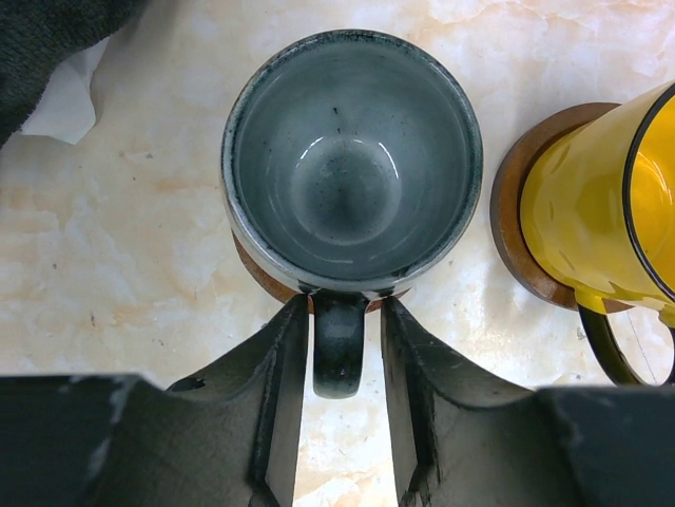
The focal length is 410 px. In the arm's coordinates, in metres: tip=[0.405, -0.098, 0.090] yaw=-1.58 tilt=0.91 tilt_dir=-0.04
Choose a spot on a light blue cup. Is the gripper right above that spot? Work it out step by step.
Light blue cup: at (352, 150)
Spot straight below the gripper: (345, 307)
Error right in the image ≈ 0.003 m
Error up in the image ≈ 0.057 m
Image right, in the arm's axes = (cos(yaw), sin(yaw)) = (cos(-1.58), sin(-1.58)) = (-0.009, -1.000)
Image up, in the arm's axes = (-sin(yaw), cos(yaw)) = (1.000, -0.009)
Move = error right · image right + error up · image up = 0.003 · (-0.009, -1.000) + 0.057 · (1.000, -0.009) = (0.057, -0.004) m
Target = tip + move = (0.405, -0.098) + (0.057, -0.004) = (0.462, -0.102) m
Distance to move = √(0.057² + (-0.004)²) = 0.057 m
Lined up (within 0.02 m)? 0.057 ≥ 0.02, so no
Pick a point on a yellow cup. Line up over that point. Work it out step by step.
Yellow cup: at (598, 192)
Spot straight below the gripper: (345, 307)
Error right in the image ≈ 0.090 m
Error up in the image ≈ 0.040 m
Image right, in the arm's axes = (cos(yaw), sin(yaw)) = (cos(-1.58), sin(-1.58)) = (-0.009, -1.000)
Image up, in the arm's axes = (-sin(yaw), cos(yaw)) = (1.000, -0.009)
Move = error right · image right + error up · image up = 0.090 · (-0.009, -1.000) + 0.040 · (1.000, -0.009) = (0.039, -0.090) m
Target = tip + move = (0.405, -0.098) + (0.039, -0.090) = (0.444, -0.188) m
Distance to move = √(0.039² + (-0.090)²) = 0.098 m
Lined up already (within 0.02 m)? 0.098 ≥ 0.02, so no
